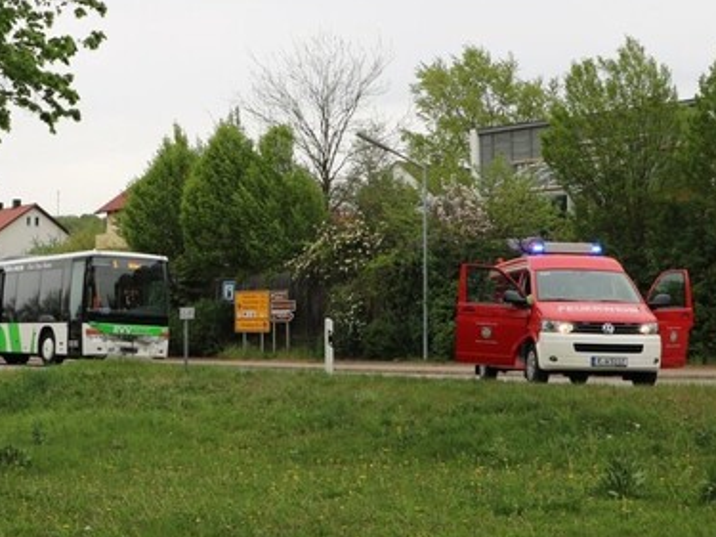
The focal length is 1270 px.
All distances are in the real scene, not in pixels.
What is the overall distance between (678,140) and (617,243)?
346cm

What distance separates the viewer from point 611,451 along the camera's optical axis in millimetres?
12652

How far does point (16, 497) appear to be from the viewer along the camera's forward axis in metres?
10.8

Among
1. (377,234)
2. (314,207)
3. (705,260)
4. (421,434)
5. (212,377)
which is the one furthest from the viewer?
(314,207)

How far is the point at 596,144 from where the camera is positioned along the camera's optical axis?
3704 centimetres

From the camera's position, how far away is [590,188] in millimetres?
37167

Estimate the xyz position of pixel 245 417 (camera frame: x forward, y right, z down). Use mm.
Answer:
(16677, -1486, 1966)

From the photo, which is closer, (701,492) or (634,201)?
(701,492)

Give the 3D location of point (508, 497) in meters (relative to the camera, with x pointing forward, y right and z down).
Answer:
(10.04, 1.15, 1.77)

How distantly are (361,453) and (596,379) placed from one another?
10728 mm

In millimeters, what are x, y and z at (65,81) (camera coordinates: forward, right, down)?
(14595, -3427, -2206)

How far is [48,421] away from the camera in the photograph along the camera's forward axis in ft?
56.7

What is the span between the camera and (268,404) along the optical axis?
17.7 m

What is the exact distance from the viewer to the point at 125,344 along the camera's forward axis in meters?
33.8

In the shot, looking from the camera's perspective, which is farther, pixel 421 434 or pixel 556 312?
pixel 556 312

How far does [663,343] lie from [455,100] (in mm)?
52923

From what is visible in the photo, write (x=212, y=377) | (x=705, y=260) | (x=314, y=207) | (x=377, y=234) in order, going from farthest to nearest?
1. (x=314, y=207)
2. (x=377, y=234)
3. (x=705, y=260)
4. (x=212, y=377)

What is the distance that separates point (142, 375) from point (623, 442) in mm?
11026

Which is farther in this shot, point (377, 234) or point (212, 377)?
point (377, 234)

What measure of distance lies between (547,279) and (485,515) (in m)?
9.67

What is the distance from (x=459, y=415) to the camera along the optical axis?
48.8 ft

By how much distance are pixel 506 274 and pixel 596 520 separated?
35.3ft

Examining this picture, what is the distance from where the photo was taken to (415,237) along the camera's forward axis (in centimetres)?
3875
